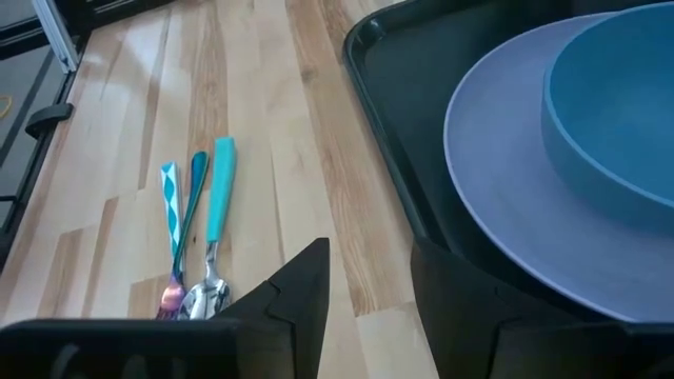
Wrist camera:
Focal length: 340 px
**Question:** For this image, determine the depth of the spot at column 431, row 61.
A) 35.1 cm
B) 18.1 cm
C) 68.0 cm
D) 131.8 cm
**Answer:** A

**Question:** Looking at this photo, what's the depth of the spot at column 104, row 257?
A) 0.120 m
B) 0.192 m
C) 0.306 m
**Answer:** C

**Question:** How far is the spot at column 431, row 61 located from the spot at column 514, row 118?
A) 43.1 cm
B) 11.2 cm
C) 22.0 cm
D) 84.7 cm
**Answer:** B

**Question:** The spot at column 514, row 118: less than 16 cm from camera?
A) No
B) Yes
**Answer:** A

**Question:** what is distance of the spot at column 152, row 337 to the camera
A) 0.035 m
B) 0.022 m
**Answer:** A

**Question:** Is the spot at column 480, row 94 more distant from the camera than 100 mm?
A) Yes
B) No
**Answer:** A

